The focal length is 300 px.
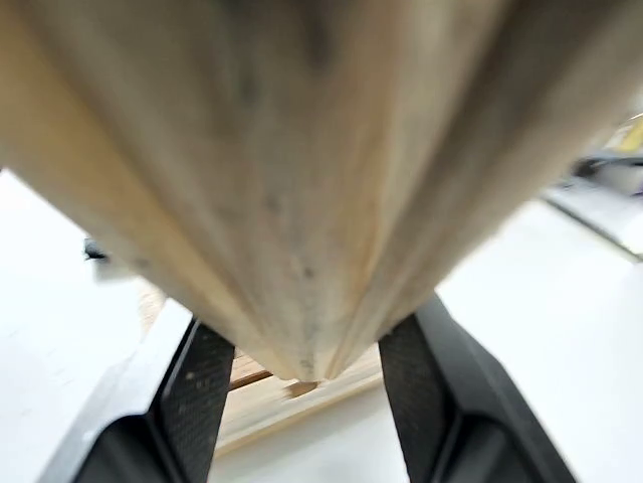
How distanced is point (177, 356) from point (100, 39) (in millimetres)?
53

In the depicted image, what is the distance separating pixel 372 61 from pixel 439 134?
0.013m

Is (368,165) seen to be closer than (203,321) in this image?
Yes

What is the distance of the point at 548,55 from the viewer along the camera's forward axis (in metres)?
0.035

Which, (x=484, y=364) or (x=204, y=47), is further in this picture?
(x=484, y=364)

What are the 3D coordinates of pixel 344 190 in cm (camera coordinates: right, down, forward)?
(0.4, -1.0, 4.3)

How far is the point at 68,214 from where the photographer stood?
4.3 centimetres

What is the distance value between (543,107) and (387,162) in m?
0.020

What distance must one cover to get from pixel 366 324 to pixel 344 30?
57 millimetres

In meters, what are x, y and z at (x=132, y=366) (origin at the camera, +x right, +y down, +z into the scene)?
(-0.036, 0.021, 0.060)

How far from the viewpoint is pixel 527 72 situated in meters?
0.036

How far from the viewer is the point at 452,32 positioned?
0.033m

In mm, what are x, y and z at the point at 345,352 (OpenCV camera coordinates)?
(8, 26, 84)

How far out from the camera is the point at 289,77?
0.110ft

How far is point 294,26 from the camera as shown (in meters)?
0.031

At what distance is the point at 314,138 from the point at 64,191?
0.034 meters

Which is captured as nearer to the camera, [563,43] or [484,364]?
[563,43]

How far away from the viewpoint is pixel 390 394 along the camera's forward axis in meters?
0.081

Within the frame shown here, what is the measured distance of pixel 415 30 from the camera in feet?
0.105

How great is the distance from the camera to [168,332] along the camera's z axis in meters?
0.066
